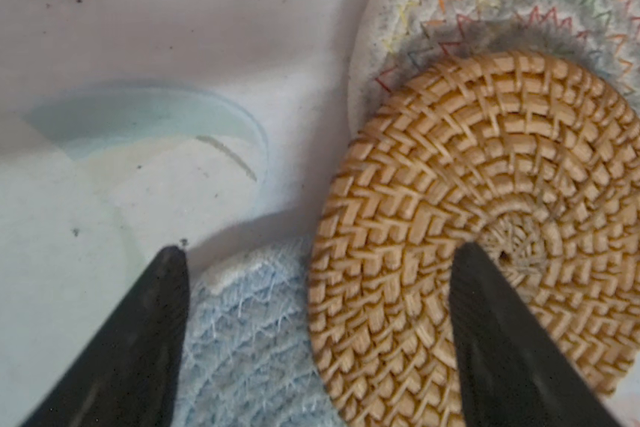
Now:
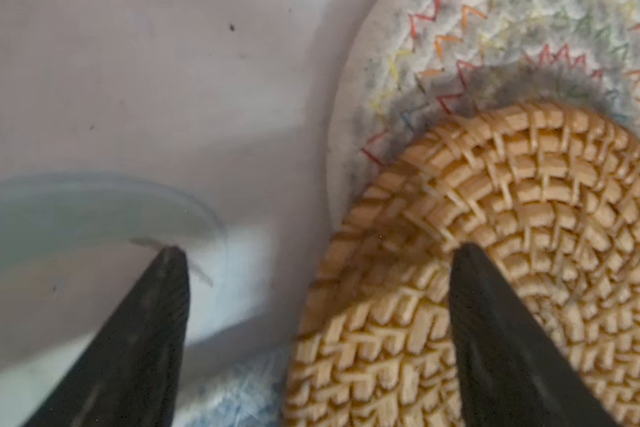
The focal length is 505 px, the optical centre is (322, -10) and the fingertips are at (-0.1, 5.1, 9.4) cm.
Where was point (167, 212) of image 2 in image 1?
[223, 117]
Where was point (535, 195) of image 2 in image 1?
[519, 127]
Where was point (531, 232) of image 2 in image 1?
[516, 157]
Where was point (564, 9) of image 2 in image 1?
out of view
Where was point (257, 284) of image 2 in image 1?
[290, 184]
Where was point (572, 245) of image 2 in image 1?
[552, 172]
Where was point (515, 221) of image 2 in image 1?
[502, 146]
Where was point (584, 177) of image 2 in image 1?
[564, 116]
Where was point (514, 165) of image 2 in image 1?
[501, 100]
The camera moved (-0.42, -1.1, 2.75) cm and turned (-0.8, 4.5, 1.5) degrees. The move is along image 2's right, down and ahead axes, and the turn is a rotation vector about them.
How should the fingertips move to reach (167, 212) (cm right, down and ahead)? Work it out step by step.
Same point in image 1: (223, 117)
Lens distortion: small
With the camera's turn undone = (223, 117) rotated by (0.8, -4.5, -1.5) degrees = (185, 115)
Shift in y = 115 - 212 = -97 px
Pixels from centre = 115 - (-10) = 125 px
Depth = (focal length · move down - pixels from centre · move ahead) / shift = (505 · (-1.1) - 125 · 2.75) / (-97) = (-555.5 - 343.75) / (-97) = -899.25 / (-97) = 9.3 cm
Right of the camera ≈ -2.9 cm
Down from the camera ≈ 3.8 cm
Offset = (right, down, depth) - fingertips = (-2.9, 3.8, 9.3) - (-0.1, 5.1, 9.4) = (-2.8, -1.3, -0.1) cm
Would the fingertips close on that exact spot? maybe
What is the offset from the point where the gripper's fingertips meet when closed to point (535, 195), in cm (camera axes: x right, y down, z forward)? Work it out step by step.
Same point in image 1: (519, 127)
Lens distortion: small
With the camera's turn undone = (519, 127) rotated by (0.8, -4.5, -1.5) degrees = (477, 111)
Shift in y = 111 - 195 = -84 px
Pixels from centre = 111 - (-10) = 121 px
Depth = (focal length · move down - pixels from centre · move ahead) / shift = (505 · (-1.1) - 121 · 2.75) / (-84) = (-555.5 - 332.75) / (-84) = -888.25 / (-84) = 10.6 cm
Right of the camera ≈ 4.5 cm
Down from the camera ≈ 4.0 cm
Offset = (right, down, depth) - fingertips = (4.5, 4.0, 10.6) - (-0.1, 5.1, 9.4) = (4.6, -1.1, 1.2) cm
Would the fingertips close on that exact spot? maybe
